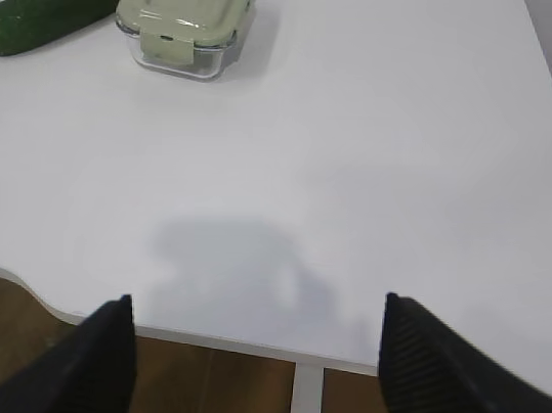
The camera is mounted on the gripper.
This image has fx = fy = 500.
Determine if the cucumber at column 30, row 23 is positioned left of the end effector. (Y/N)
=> Y
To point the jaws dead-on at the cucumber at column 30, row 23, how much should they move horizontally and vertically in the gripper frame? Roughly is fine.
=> left 0.19 meters, up 0.05 meters
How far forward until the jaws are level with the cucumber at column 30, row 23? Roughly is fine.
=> 0.38 meters
